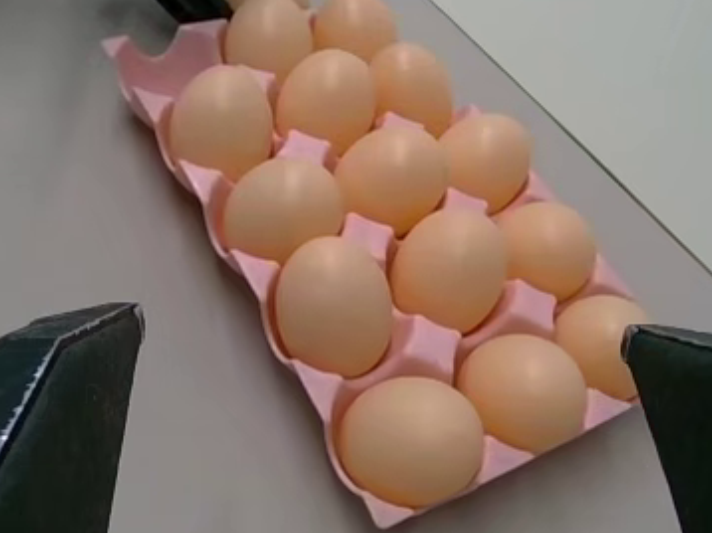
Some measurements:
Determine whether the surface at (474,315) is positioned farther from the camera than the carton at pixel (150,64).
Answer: No
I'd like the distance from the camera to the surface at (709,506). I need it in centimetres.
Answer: 8.4
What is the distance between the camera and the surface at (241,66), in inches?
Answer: 13.4
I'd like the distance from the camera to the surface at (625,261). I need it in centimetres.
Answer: 35.9
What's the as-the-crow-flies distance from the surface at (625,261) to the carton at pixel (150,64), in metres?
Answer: 0.228
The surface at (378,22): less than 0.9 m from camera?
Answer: Yes
